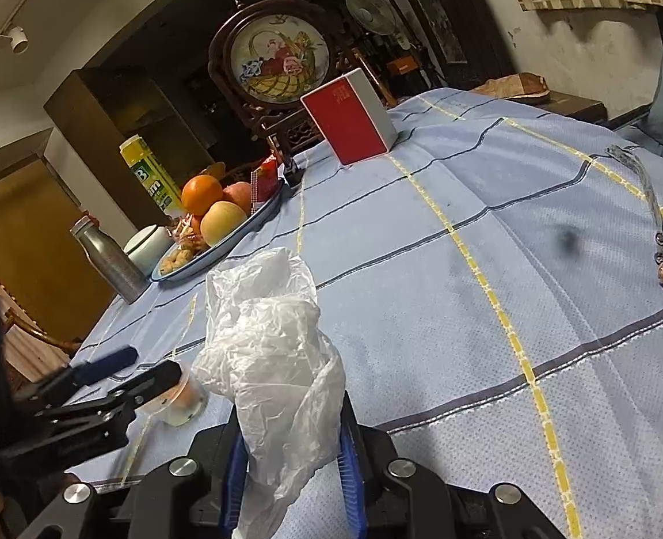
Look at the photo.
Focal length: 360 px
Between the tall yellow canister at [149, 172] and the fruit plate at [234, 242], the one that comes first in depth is the fruit plate.
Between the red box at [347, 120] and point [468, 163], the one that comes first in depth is point [468, 163].
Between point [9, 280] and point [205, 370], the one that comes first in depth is point [205, 370].
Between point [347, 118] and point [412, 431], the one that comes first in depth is point [412, 431].
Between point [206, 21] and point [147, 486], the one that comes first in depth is point [147, 486].
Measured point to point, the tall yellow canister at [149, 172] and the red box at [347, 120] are 48 centimeters apart.
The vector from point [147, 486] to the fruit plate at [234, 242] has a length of 51 centimeters.
